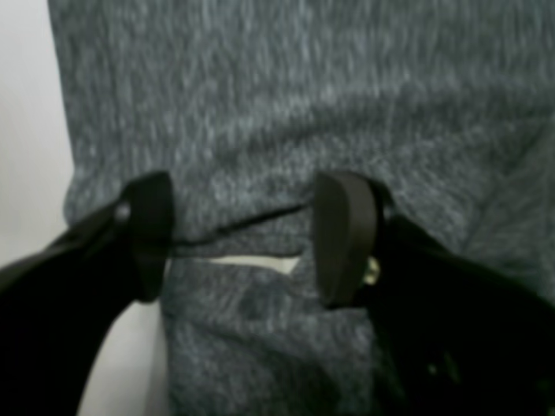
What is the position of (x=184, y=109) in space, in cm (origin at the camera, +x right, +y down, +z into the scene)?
(-3.3, -3.5, 10.8)

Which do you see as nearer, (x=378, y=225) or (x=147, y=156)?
(x=378, y=225)

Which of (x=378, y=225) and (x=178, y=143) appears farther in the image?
(x=178, y=143)

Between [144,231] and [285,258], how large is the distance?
5.1 cm

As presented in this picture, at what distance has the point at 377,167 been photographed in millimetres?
110

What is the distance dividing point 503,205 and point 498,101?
0.108ft

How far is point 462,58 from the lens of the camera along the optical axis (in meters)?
0.103

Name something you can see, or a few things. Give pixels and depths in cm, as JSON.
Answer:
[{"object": "shirt", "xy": [333, 86], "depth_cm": 10.4}]

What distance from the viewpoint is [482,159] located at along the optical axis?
10.8 cm

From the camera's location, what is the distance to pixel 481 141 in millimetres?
107

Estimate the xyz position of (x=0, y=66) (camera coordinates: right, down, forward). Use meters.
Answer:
(-0.112, -0.058, 0.116)

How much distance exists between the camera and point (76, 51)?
0.347 ft

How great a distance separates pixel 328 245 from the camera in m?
0.092

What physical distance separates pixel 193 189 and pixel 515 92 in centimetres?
10.6

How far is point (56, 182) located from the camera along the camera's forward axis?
0.120 m

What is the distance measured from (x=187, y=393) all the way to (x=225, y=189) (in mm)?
78

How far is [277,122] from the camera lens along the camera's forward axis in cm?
10.5
